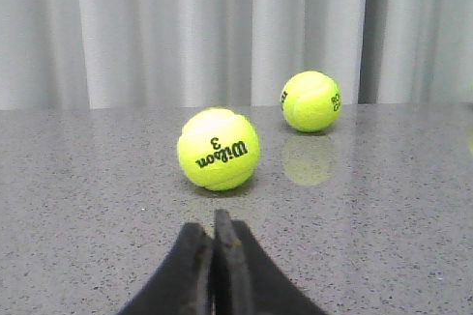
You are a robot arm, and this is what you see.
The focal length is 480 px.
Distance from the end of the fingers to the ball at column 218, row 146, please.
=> roughly 24.4 centimeters
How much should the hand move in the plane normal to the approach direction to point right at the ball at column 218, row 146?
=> 0.9 centimeters to the right, then 5.3 centimeters down
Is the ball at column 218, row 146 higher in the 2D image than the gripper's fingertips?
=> yes
